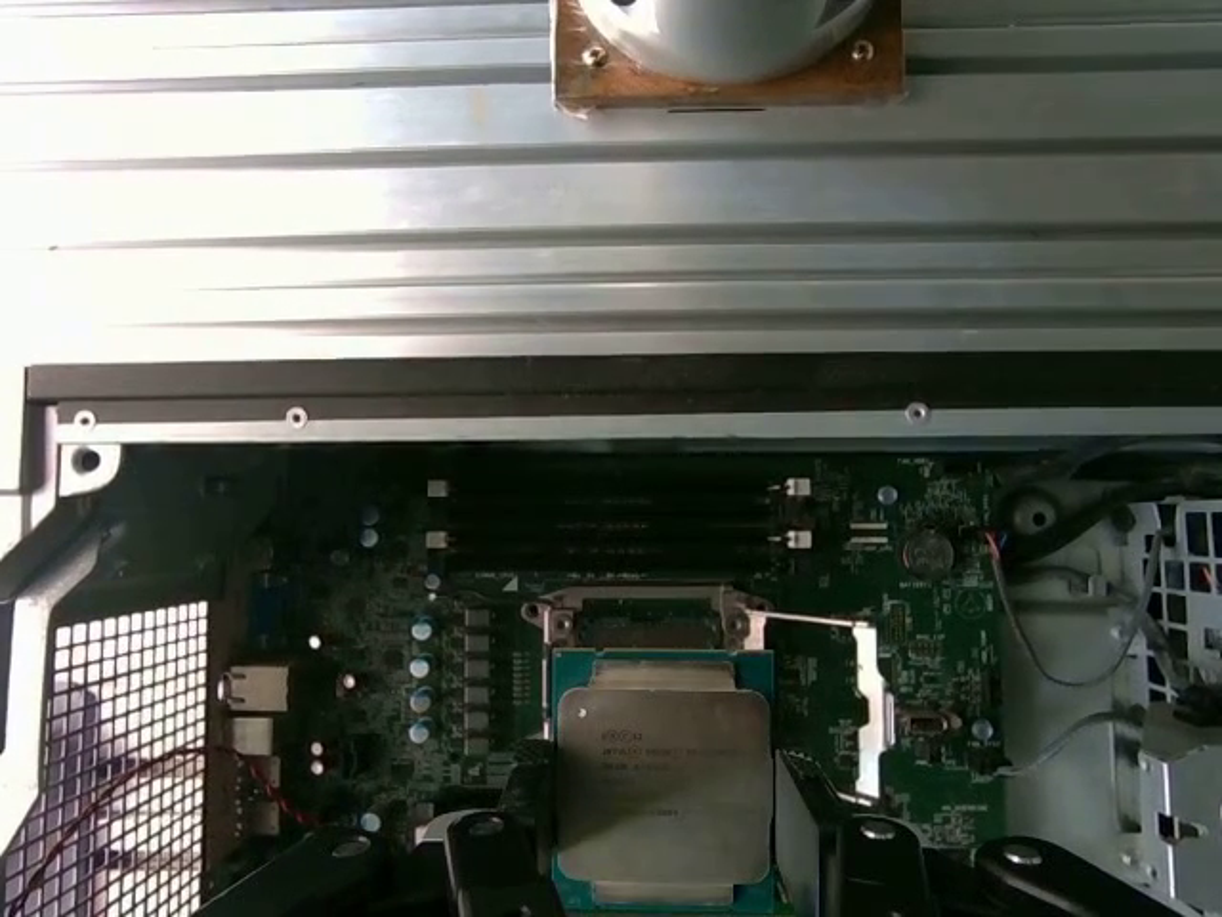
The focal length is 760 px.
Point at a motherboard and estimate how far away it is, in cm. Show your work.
Position in the image: (426, 591)
Opposite edges: (245, 638), (997, 653)
Size in pixels = sqrt((997 - 245)**2 + (653 - 638)**2) = 752 px
Actual size ~ 30.6 cm
Depth = focal length * actual size / size in pixels = 760 * 30.6 / 752 = 30.9 cm
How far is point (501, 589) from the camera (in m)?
0.313
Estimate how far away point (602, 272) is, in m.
0.343
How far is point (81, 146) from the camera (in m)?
0.359
